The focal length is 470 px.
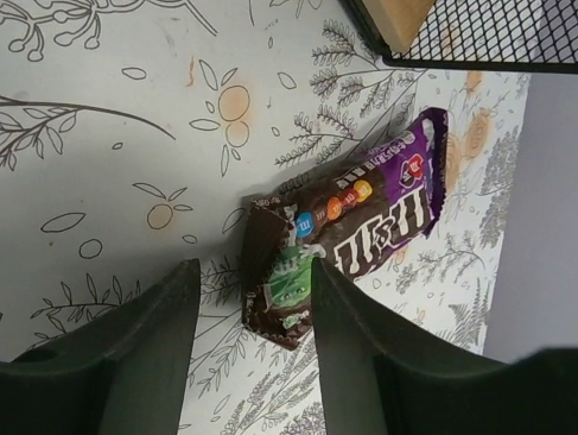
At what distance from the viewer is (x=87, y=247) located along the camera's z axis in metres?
0.12

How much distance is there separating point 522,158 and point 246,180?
1.017ft

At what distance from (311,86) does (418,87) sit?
7.6 centimetres

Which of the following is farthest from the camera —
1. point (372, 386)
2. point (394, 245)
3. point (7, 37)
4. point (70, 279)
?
point (394, 245)

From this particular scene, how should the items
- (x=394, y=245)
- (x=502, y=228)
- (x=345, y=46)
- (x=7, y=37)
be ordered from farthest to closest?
(x=502, y=228) → (x=394, y=245) → (x=345, y=46) → (x=7, y=37)

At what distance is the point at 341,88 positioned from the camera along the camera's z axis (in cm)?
18.2

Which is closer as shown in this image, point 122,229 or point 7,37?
point 7,37

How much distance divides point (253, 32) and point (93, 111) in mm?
58

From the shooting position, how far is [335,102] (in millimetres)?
182

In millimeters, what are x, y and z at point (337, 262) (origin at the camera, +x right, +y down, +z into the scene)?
(17, 16, 171)

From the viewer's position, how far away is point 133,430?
0.08m

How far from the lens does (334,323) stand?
10.5 cm

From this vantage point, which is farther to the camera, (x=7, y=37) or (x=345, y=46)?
(x=345, y=46)

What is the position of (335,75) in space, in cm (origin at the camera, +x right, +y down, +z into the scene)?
(1.7, -5.4, 17.8)

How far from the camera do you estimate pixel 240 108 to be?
148 millimetres

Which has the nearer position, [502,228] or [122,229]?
[122,229]

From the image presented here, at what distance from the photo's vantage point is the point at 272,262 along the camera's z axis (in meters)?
0.15

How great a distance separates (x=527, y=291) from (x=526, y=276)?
1.6cm

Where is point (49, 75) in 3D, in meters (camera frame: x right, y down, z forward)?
(-0.056, -0.033, 0.104)

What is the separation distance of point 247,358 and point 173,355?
0.259 ft

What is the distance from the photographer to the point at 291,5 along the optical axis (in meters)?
0.15

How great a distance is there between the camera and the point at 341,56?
177 millimetres

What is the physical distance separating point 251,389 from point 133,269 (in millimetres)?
85
